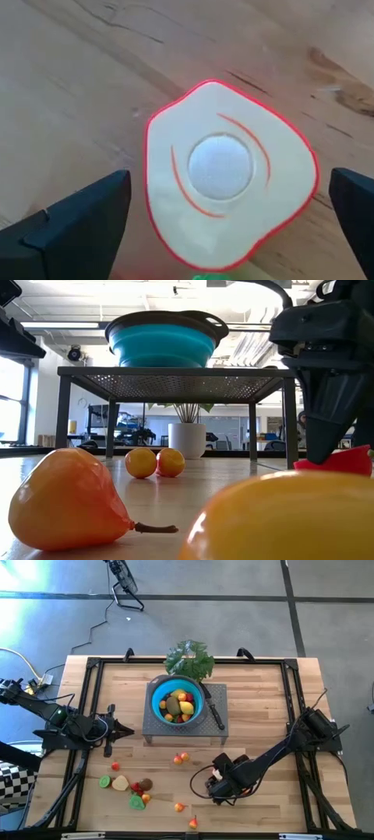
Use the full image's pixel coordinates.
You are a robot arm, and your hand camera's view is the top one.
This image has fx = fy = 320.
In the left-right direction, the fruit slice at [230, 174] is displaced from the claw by 3 millimeters to the left.
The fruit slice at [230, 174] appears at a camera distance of 97 millimeters.
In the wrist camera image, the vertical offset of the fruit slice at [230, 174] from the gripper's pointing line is 7 millimeters up.
